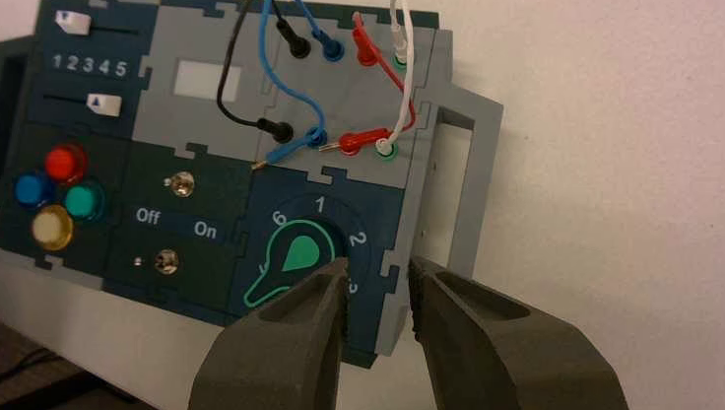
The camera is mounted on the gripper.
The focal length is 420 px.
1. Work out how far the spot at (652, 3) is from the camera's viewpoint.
About 30.1 cm from the camera.
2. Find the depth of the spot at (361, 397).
Estimated at 33.3 cm.
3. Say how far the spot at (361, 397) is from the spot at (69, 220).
About 25.6 cm apart.
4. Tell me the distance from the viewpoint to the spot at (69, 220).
Around 29.5 cm.
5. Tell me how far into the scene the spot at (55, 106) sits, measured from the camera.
30.4 cm.
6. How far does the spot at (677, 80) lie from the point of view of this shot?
The camera is 29.5 cm from the spot at (677, 80).
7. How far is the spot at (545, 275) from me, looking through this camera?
Somewhere near 30.8 cm.
